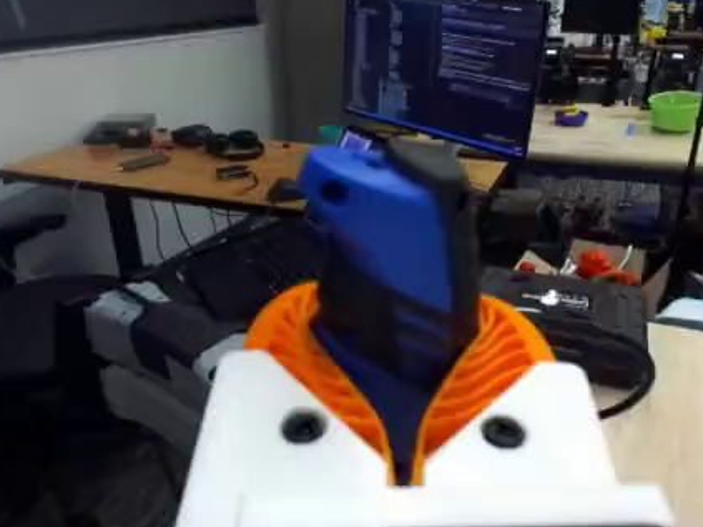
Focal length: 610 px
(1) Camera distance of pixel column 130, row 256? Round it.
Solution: About 2.6 m from the camera.
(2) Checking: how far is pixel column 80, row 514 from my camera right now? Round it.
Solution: Around 1.8 m.
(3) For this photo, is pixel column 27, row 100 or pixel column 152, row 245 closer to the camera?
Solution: pixel column 27, row 100
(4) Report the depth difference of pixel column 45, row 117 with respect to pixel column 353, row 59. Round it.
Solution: It's 0.7 m farther away.
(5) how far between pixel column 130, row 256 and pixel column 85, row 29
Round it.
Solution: About 1.0 m apart.
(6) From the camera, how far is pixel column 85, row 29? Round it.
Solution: Looks like 2.7 m.
